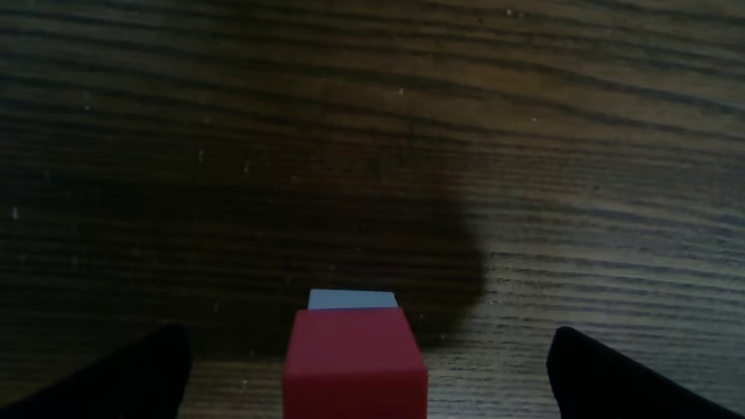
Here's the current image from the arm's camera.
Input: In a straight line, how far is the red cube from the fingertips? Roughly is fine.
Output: About 29mm
